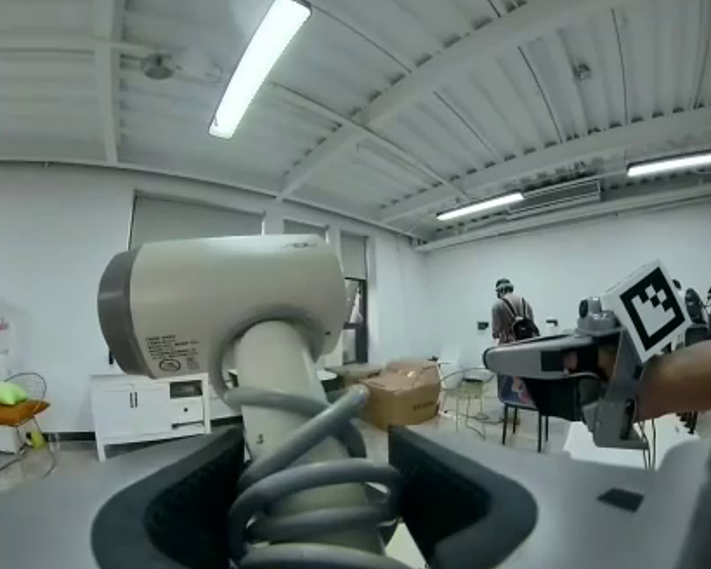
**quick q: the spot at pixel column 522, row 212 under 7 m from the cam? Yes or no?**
Yes

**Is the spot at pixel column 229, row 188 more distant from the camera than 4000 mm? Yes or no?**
No

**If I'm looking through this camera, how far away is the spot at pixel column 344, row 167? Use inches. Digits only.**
114.1

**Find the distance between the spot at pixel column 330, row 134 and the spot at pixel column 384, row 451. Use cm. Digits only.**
291.1

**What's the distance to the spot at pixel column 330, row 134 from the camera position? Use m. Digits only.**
2.304

